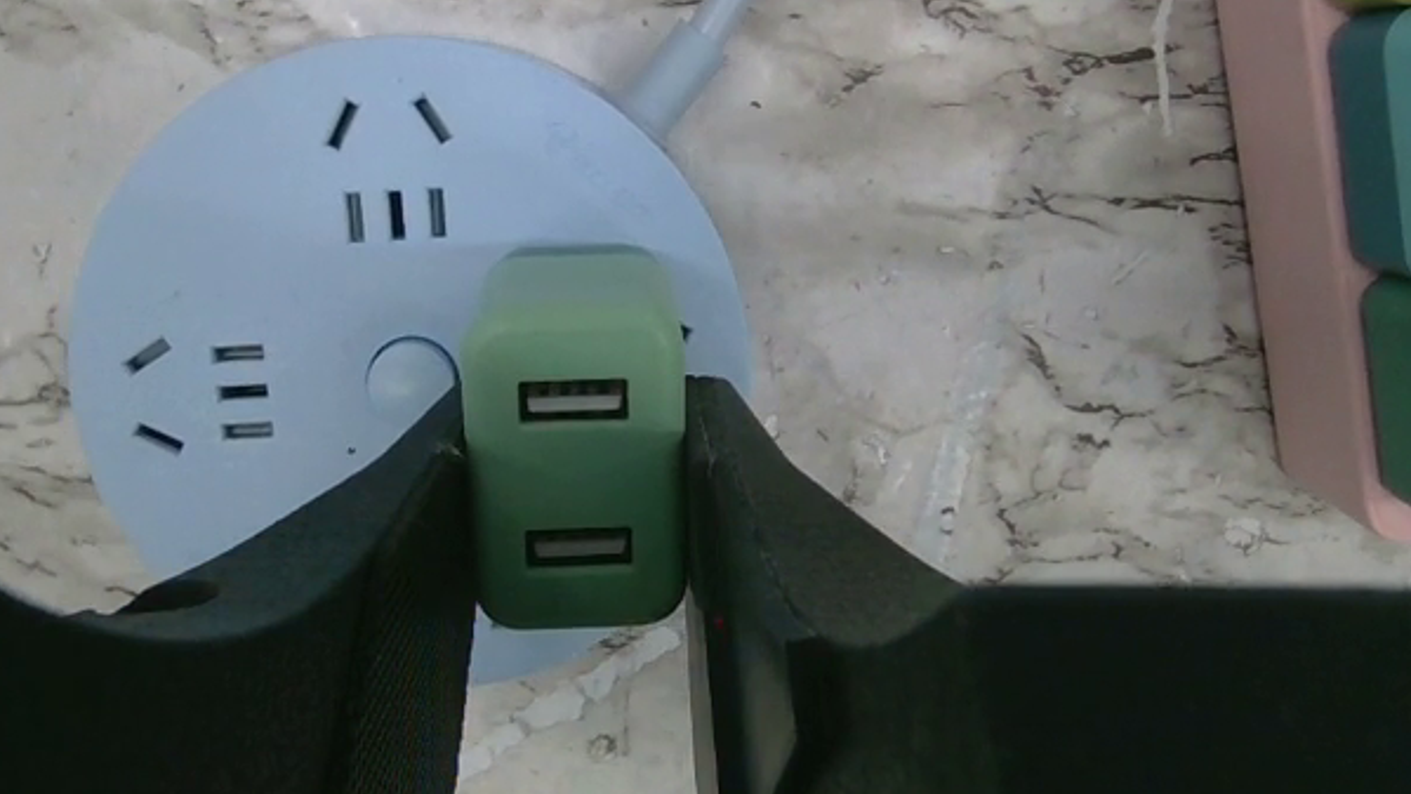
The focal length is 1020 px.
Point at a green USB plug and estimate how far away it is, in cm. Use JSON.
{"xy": [575, 333], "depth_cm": 11.8}
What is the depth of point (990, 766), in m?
0.04
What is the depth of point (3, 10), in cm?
17.6
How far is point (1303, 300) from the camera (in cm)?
17.6
